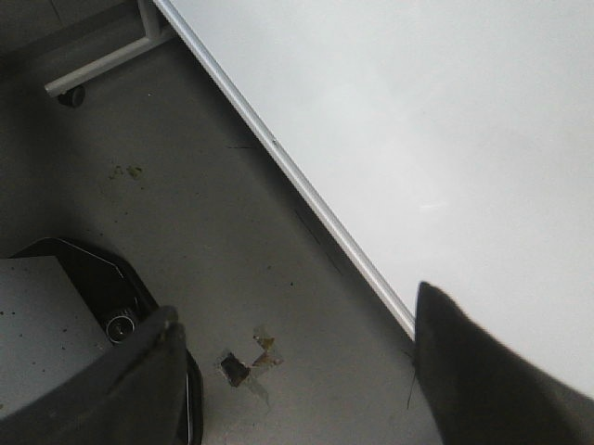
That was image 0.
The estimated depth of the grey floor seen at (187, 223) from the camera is 1.099 m.
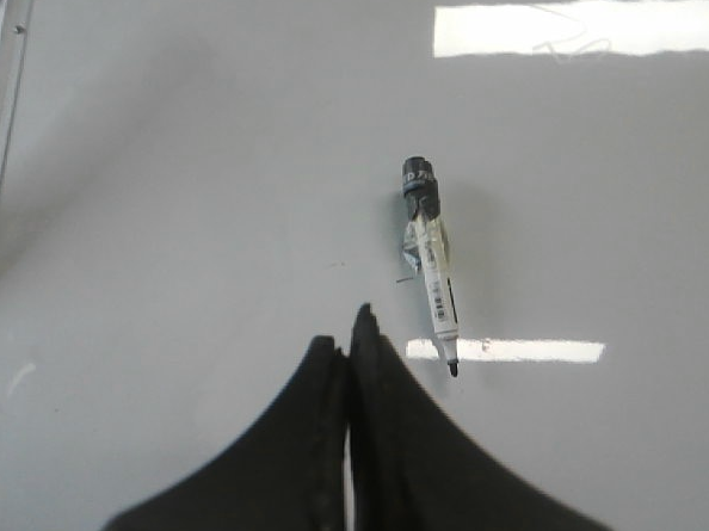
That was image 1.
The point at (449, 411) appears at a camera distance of 0.366 m.
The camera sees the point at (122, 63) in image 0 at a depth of 1.191 m.
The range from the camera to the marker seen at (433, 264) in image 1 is 0.361 m.
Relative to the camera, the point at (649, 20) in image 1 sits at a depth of 0.420 m.
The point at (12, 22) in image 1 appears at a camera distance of 0.434 m.
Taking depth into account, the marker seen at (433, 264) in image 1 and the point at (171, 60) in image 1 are 0.242 m apart.
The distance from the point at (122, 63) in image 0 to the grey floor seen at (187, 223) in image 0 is 0.463 m.
